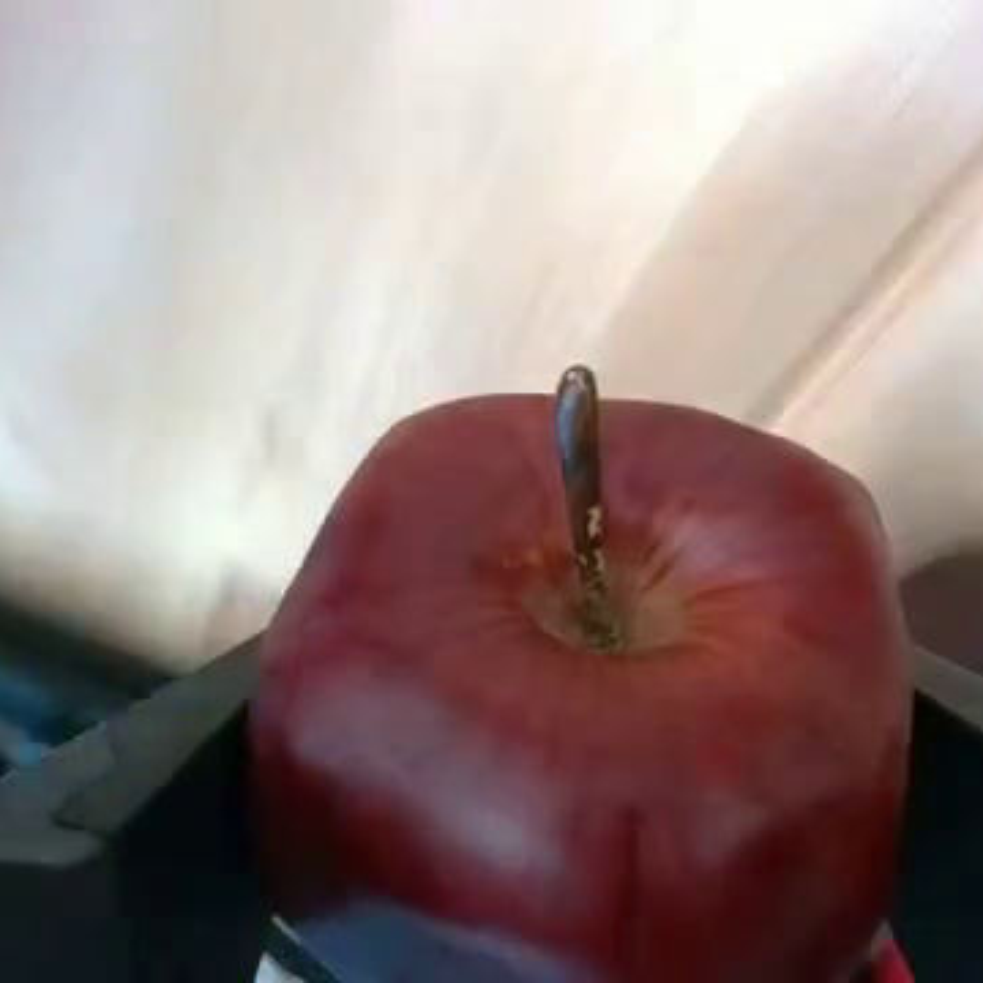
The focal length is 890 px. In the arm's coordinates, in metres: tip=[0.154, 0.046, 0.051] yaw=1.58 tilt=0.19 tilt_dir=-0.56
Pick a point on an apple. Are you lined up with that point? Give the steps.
Apple: pixel (580, 681)
Where the gripper would land: (576, 423)
Gap right in the picture ≈ 0.001 m
Gap up in the picture ≈ 0.019 m (measured parallel to the ground, though from here the point appears below the landing spot)
Picture right, in the arm's axes = (cos(yaw), sin(yaw)) = (cos(1.58), sin(1.58)) = (-0.009, 1.000)
Picture up, in the arm's axes = (-sin(yaw), cos(yaw)) = (-1.000, -0.009)
Move = gap right × picture right + gap up × picture up = 0.001 × (-0.009, 1.000) + 0.019 × (-1.000, -0.009) = (-0.019, 0.001) m
New position = tip + move = (0.154, 0.046) + (-0.019, 0.001) = (0.135, 0.047) m
Length of the move = √((-0.019)² + 0.001²) = 0.019 m
Lined up (within 0.02 m)? 0.019 < 0.02, so yes
